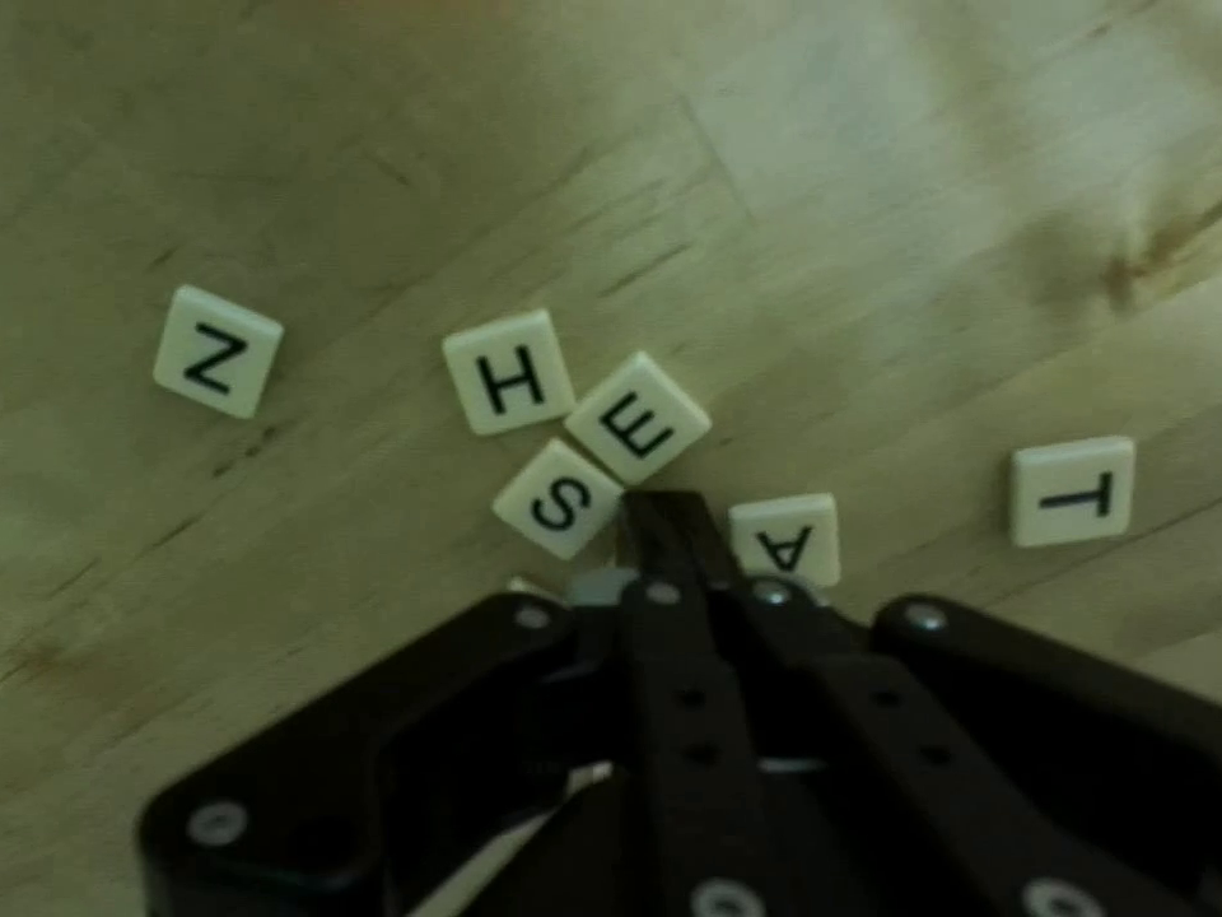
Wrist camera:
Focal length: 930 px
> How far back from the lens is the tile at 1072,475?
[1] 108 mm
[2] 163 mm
[2] 163 mm
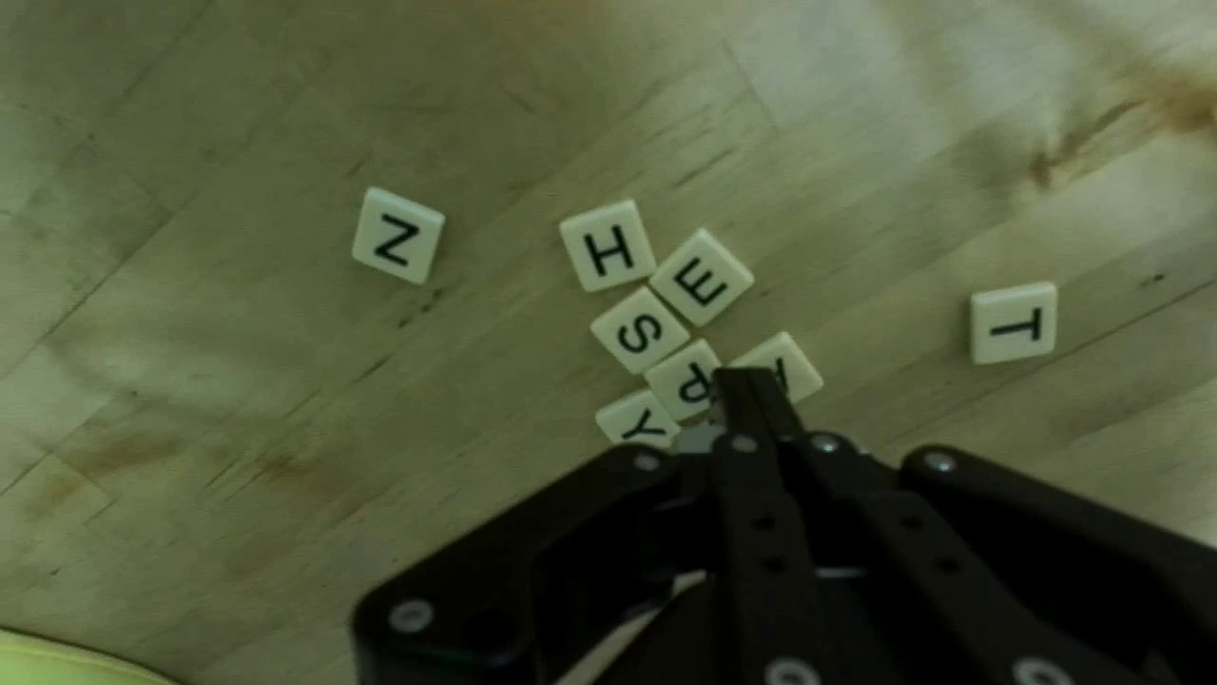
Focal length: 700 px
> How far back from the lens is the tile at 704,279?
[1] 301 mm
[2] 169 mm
[2] 169 mm
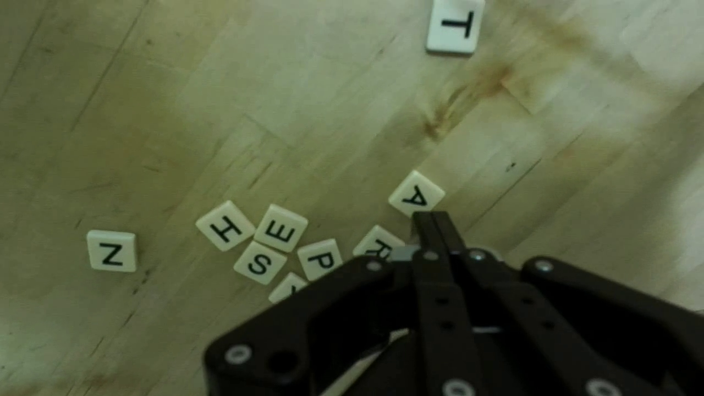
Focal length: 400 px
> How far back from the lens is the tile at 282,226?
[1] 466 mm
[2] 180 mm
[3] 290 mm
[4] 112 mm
[2] 180 mm
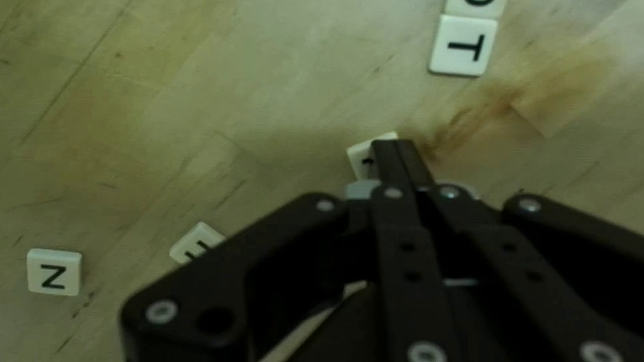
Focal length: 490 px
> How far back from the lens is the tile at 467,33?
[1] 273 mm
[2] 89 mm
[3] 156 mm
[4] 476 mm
[3] 156 mm
